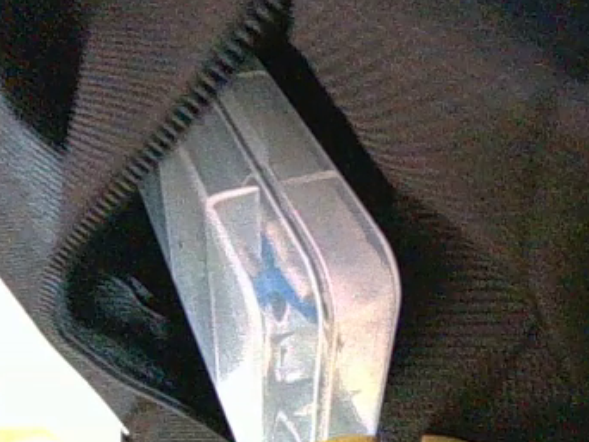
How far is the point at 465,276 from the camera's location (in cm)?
8.7

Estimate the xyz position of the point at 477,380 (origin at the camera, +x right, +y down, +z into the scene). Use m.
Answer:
(0.025, 0.022, 0.090)

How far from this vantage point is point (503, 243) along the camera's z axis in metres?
0.078

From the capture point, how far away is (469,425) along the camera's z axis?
0.091 metres

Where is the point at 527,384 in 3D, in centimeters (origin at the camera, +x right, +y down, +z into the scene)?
(3.1, 2.2, 8.6)

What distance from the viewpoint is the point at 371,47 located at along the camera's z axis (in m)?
0.079

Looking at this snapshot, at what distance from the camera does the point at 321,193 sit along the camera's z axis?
0.097 meters

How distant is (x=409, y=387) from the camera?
0.097 meters

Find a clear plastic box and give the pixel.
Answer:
(297,294)

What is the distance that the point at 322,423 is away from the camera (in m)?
0.102

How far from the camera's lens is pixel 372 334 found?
93 mm
